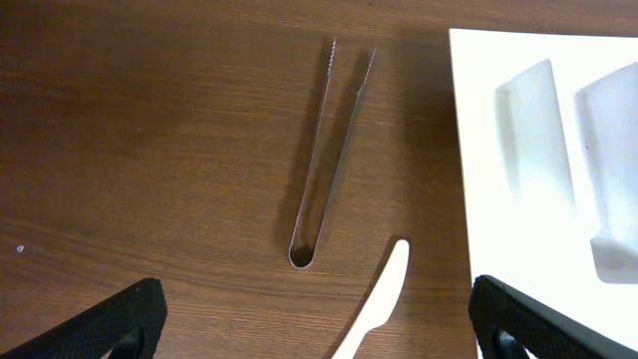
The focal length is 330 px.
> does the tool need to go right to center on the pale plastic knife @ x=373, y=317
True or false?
true
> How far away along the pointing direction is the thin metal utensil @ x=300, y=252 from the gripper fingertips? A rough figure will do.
16cm
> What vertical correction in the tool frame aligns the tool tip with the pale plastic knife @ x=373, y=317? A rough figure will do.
down: 15cm
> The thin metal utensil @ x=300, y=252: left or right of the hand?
left
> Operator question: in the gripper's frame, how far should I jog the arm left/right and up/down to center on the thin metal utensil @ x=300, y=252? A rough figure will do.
left: 2cm, down: 11cm
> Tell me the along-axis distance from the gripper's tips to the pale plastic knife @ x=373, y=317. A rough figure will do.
12cm
